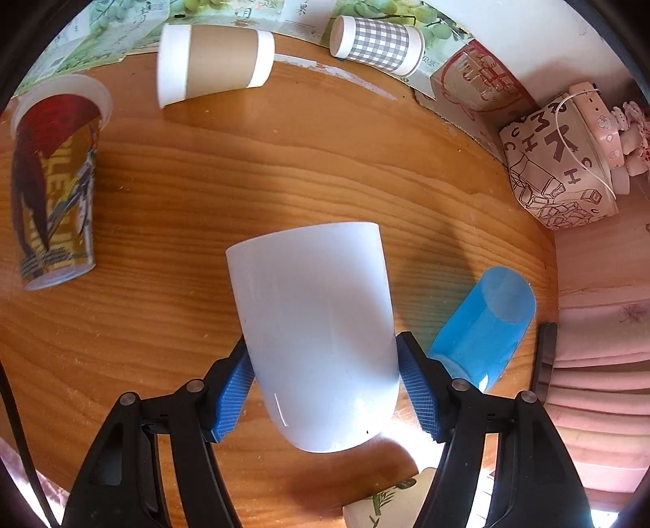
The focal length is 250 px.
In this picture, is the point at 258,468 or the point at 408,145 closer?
the point at 258,468

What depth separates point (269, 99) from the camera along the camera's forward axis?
166mm

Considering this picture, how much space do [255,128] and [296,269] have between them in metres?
0.142

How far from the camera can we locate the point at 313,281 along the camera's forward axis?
3.00 inches

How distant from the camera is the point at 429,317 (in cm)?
19.0

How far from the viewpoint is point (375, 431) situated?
3.27 inches

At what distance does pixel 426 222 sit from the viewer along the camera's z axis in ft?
0.658

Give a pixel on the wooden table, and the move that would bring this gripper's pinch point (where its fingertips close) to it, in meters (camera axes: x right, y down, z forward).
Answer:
(203, 211), offset (-0.077, -0.072, 0.011)

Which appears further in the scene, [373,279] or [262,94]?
[262,94]

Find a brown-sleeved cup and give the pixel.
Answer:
(215,61)

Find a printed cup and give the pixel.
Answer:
(53, 183)

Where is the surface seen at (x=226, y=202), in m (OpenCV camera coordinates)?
(-0.064, -0.044, 0.147)

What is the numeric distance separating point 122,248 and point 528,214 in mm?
484

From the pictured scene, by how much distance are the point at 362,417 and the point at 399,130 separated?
23.6cm

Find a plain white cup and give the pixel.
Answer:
(321, 337)

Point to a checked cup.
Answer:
[377,45]

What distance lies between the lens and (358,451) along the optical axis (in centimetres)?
15.5

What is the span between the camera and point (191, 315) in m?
0.132

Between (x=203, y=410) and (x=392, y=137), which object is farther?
(x=392, y=137)

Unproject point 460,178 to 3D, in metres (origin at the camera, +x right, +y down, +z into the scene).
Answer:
(0.146, -0.101, 0.229)

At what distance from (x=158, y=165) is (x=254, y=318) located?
137 millimetres

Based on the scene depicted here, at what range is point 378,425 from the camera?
8.4 centimetres
